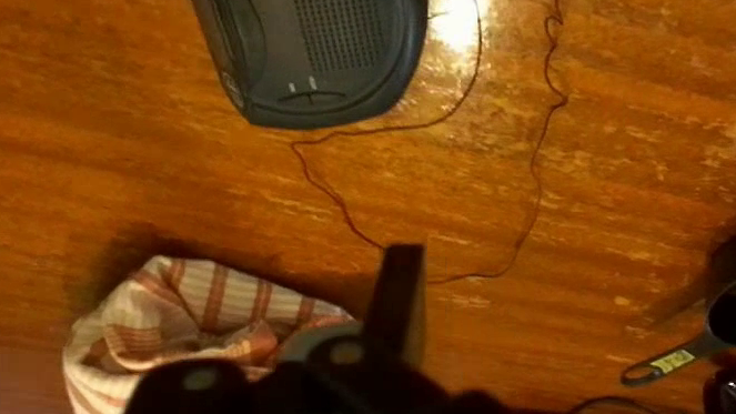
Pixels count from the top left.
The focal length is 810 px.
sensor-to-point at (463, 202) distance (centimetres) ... 48.8
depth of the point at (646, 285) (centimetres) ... 52.7
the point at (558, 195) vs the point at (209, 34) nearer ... point at (209, 34)
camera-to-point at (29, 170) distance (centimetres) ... 50.0
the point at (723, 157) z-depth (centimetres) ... 44.3
